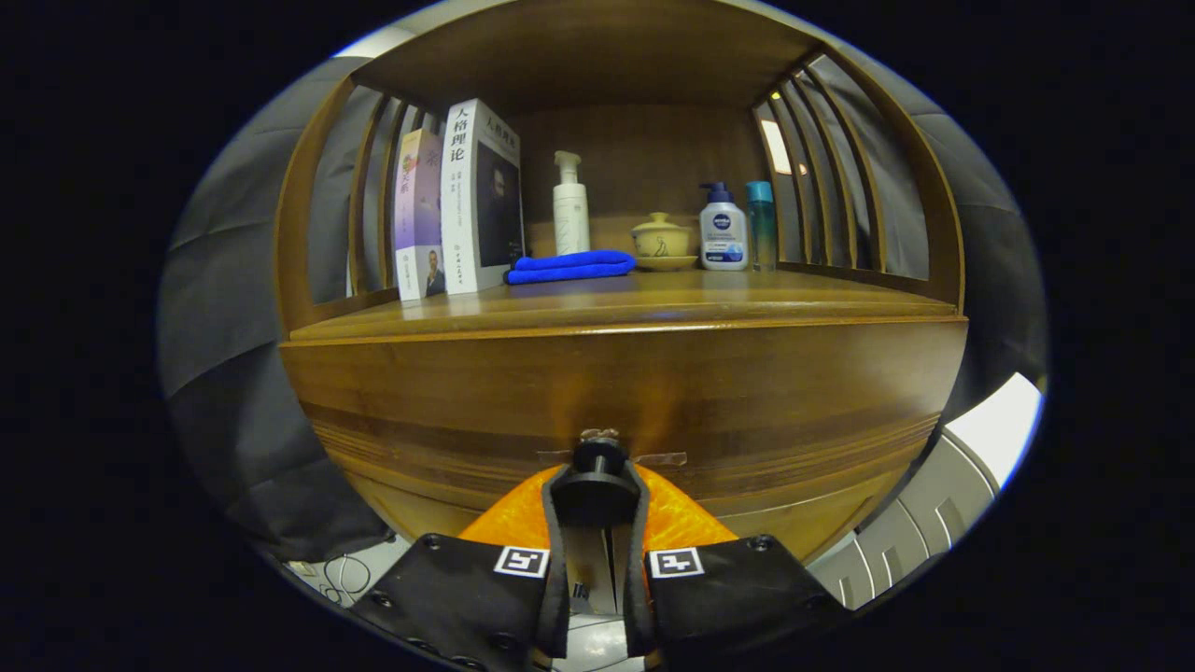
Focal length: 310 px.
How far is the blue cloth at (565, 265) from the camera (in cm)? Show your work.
True size ≈ 13.3 cm
Edges: (507, 271), (635, 260)
Apparent size = √((635 − 507)² + (271 − 260)²) = 128 px
Depth = focal length × true size / apparent size = 310 × 13.3 / 128 = 32.2 cm
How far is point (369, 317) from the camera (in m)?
0.171
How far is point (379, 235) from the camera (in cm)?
25.9
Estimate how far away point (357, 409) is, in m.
0.155
